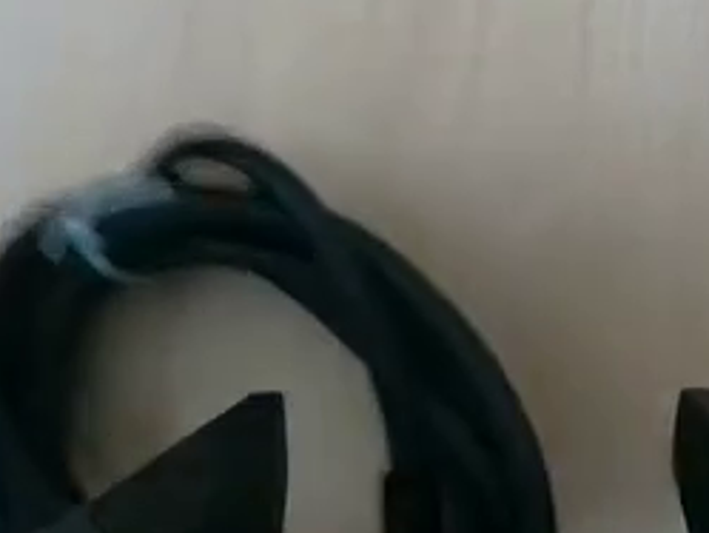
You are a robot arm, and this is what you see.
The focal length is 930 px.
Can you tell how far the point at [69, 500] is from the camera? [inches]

The depth is 5.1 inches.

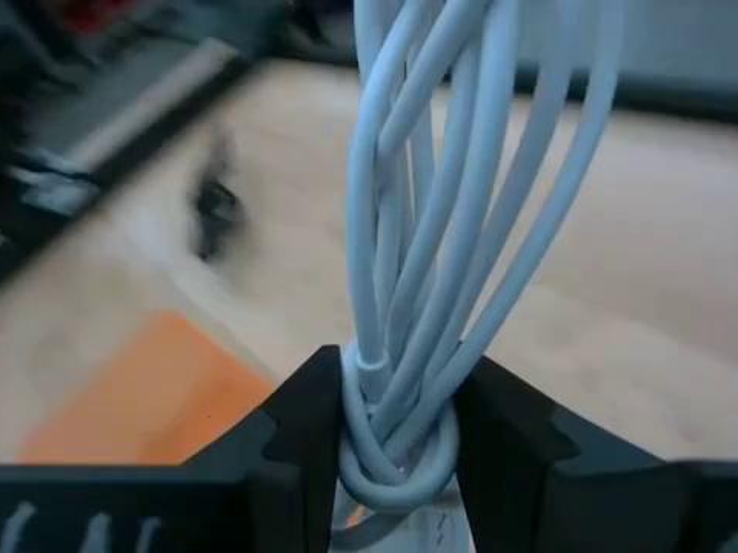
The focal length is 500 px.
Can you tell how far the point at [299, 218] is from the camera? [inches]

The depth is 15.9 inches.

